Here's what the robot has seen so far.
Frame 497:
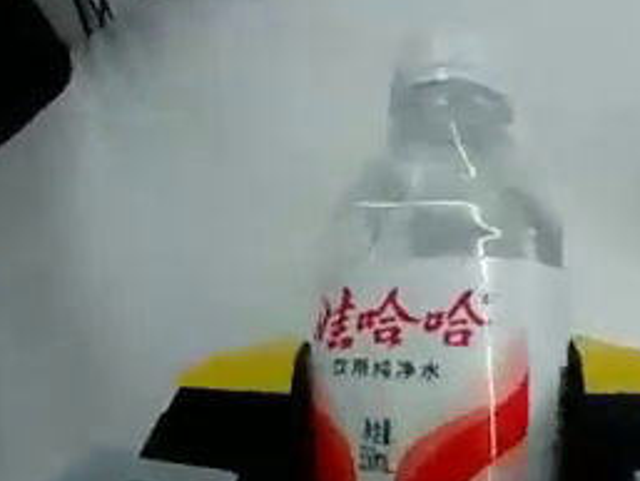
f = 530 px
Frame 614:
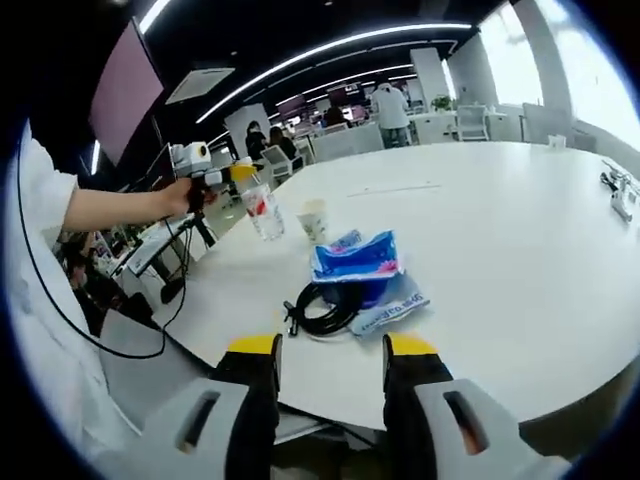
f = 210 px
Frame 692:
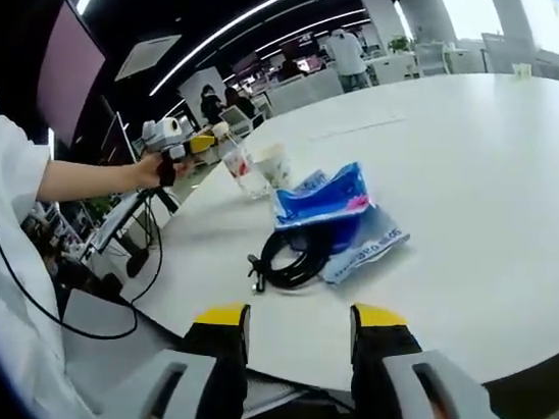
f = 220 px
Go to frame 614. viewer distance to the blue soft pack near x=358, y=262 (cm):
31.3
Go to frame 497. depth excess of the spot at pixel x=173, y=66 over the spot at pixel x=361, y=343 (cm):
20.8
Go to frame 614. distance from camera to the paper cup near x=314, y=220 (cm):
42.6
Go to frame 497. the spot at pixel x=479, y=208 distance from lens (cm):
9.6
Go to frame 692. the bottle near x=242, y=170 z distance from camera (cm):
42.8
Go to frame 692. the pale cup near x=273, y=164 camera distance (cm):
39.7
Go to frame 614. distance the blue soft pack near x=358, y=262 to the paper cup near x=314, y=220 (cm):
15.4
